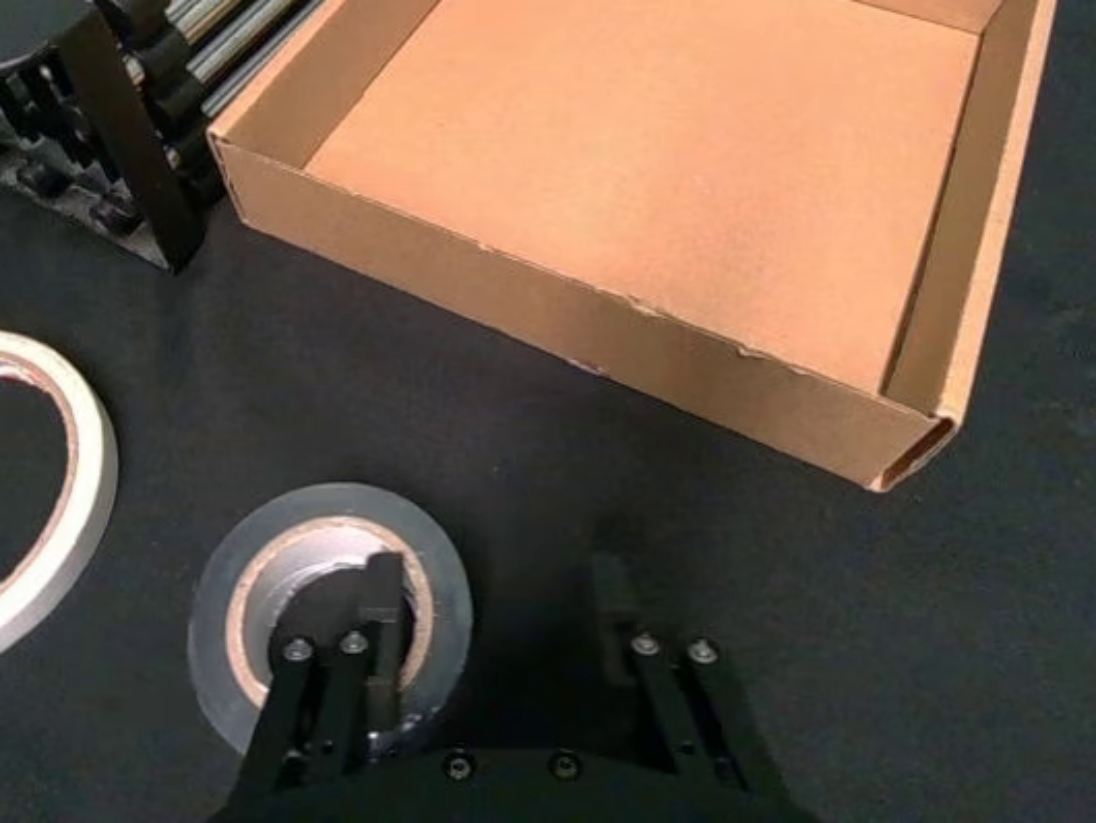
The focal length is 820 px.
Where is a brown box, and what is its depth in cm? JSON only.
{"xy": [675, 114], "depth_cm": 27.9}
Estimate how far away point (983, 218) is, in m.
0.203
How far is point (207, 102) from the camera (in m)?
0.237
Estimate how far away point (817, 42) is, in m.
0.297
